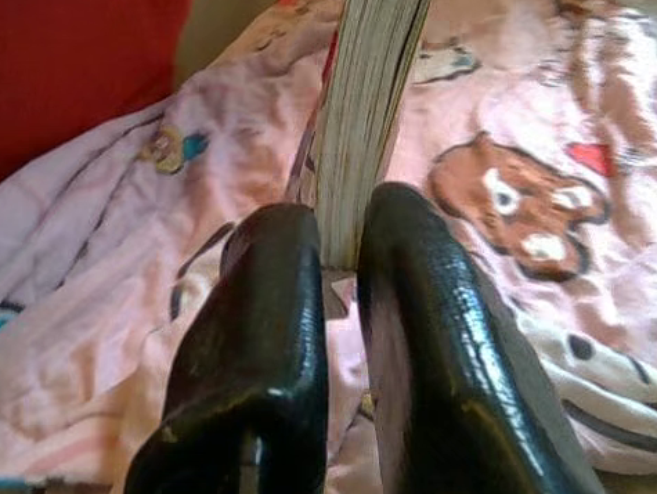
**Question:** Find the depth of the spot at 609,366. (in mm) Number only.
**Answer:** 411

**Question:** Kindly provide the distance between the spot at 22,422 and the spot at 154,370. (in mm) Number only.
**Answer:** 128

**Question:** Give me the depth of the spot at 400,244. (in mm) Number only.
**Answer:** 79

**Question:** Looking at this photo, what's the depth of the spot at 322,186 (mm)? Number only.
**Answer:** 97

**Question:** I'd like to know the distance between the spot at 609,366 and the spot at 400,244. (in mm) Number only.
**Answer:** 391

